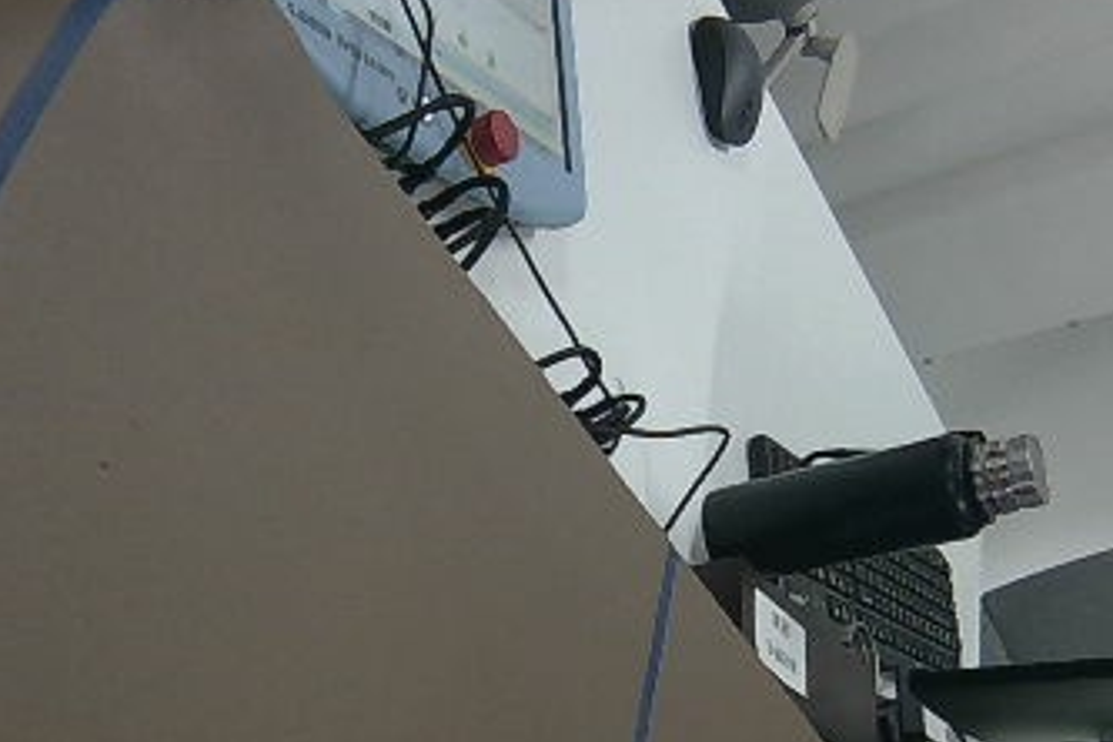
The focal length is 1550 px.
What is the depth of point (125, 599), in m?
0.467
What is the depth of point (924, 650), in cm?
141.2
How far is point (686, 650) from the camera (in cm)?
79.1
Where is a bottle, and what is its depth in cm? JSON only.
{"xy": [920, 492], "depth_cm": 101.2}
